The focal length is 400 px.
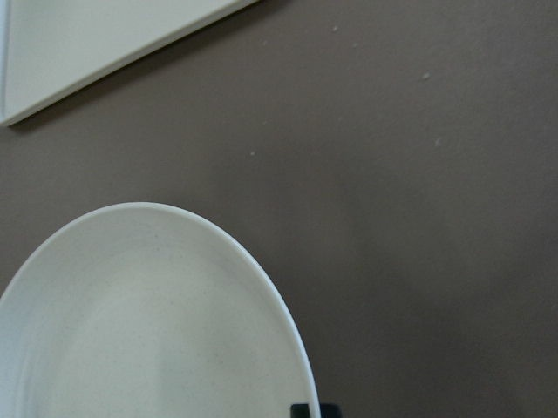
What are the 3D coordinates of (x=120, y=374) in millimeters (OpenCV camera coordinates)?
(-86, 91, 218)

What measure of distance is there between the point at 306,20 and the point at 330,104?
2.43 inches

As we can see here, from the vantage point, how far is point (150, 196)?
10.26 inches

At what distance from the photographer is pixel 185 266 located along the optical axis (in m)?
0.21

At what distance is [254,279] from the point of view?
0.667 feet

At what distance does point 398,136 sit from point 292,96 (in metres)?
0.07

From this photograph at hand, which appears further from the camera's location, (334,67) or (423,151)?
(334,67)

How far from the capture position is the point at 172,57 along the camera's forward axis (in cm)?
28.3

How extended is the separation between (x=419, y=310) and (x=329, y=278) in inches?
1.76

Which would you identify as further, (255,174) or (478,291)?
(255,174)

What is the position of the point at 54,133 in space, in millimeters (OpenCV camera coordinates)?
(-176, -58, 315)

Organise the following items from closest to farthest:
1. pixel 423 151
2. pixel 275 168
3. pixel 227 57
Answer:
pixel 423 151 < pixel 275 168 < pixel 227 57

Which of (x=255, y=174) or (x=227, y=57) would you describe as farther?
(x=227, y=57)

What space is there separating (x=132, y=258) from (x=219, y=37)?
0.15 m

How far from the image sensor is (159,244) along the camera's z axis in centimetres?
21.3

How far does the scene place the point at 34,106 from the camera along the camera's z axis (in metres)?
0.32

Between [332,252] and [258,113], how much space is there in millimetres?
97

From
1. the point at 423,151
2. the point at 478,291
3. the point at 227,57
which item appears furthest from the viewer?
the point at 227,57

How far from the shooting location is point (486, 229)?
0.18 m

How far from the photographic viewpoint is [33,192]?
1.008 feet

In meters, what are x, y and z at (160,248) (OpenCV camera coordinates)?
(-0.063, 0.022, 0.214)

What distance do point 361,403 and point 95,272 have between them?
0.15 metres

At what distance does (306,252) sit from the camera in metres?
0.21
